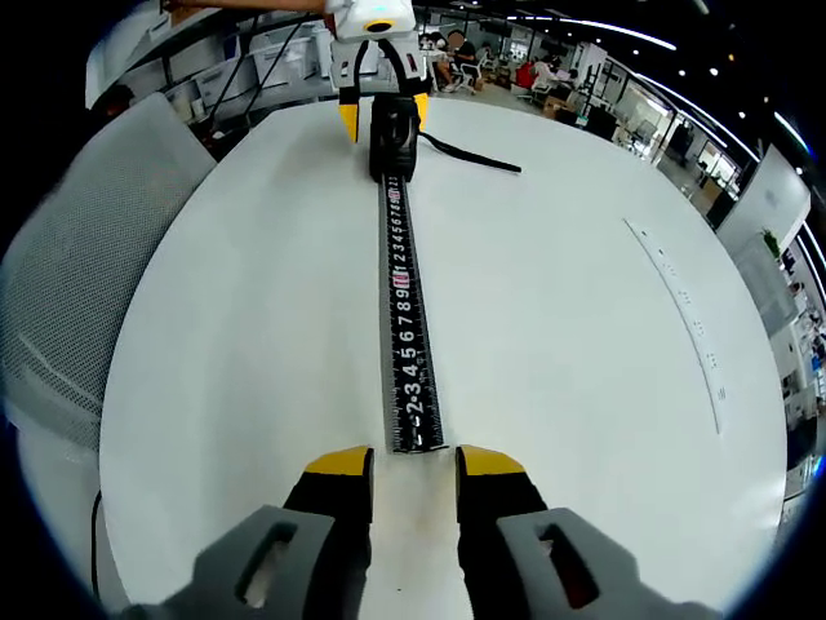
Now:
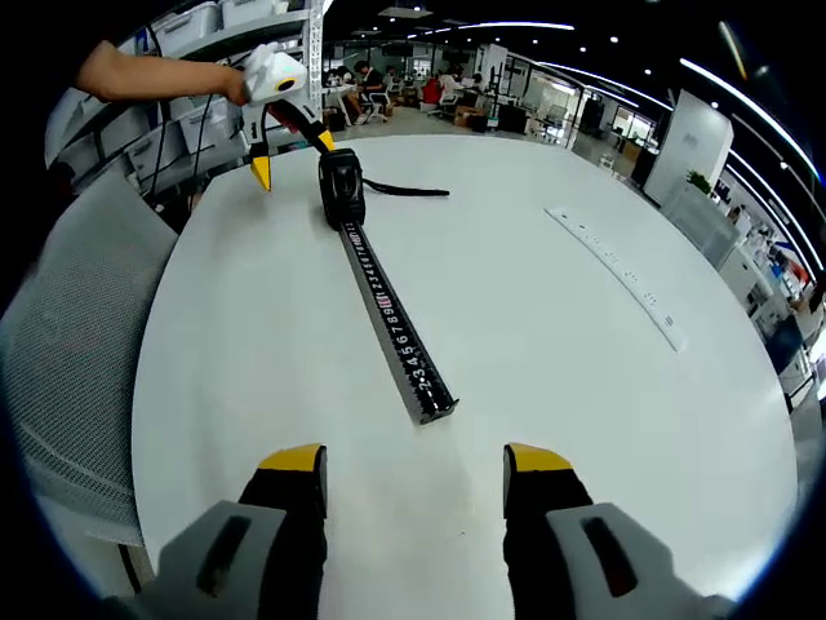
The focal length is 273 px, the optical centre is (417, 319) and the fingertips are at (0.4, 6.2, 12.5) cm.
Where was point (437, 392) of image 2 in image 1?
[426, 423]
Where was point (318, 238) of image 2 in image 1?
[356, 189]
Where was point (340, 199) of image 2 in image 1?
[387, 147]
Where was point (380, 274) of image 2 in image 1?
[408, 244]
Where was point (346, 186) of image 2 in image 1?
[394, 133]
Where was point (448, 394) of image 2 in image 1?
[439, 430]
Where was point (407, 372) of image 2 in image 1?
[397, 384]
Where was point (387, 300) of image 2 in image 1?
[406, 278]
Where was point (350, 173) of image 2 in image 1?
[402, 120]
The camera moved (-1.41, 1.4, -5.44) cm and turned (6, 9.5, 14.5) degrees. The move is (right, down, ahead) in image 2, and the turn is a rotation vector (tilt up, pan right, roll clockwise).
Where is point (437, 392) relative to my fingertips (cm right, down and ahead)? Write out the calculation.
In image 1: (426, 423)
Lens distortion: small
Corrected for the turn = (426, 423) rotated by (-6, -9.5, -14.5) degrees = (411, 457)
Shift in y = 457 - 392 = 65 px
Pixels from centre = 457 - 319 = 138 px
Depth = (focal length * move down - pixels from centre * move ahead) / shift = (273 * 1.4 - 138 * (-5.44)) / 65 = (382.2 - (-750.72)) / 65 = 1132.92 / 65 = 17.4 cm
Right of the camera = (x - centre x) * depth / focal length = (437 - 417) * 17.4 / 273 = 1.3 cm
Down from the camera = (y - centre y) * depth / focal length = (392 - 319) * 17.4 / 273 = 4.7 cm
Offset = (right, down, depth) - fingertips = (1.3, 4.7, 17.4) - (0.4, 6.2, 12.5) = (0.9, -1.5, 4.9) cm
Would the fingertips close on that exact spot? no
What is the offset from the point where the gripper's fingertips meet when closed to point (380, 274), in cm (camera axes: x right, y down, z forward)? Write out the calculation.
In image 1: (408, 244)
Lens distortion: small
Corrected for the turn = (408, 244) rotated by (-6, -9.5, -14.5) degrees = (348, 283)
Shift in x = 348 - 380 = -32 px
Pixels from centre = 348 - 417 = -69 px
Depth = (focal length * move right - pixels from centre * move ahead) / shift = (273 * (-1.41) - (-69) * (-5.44)) / (-32) = (-384.93 - 375.36) / (-32) = -760.29 / (-32) = 23.8 cm
Right of the camera = (x - centre x) * depth / focal length = (380 - 417) * 23.8 / 273 = -3.2 cm
Down from the camera = (y - centre y) * depth / focal length = (274 - 319) * 23.8 / 273 = -3.9 cm
Offset = (right, down, depth) - fingertips = (-3.2, -3.9, 23.8) - (0.4, 6.2, 12.5) = (-3.6, -10.1, 11.3) cm
Would the fingertips close on that exact spot? no
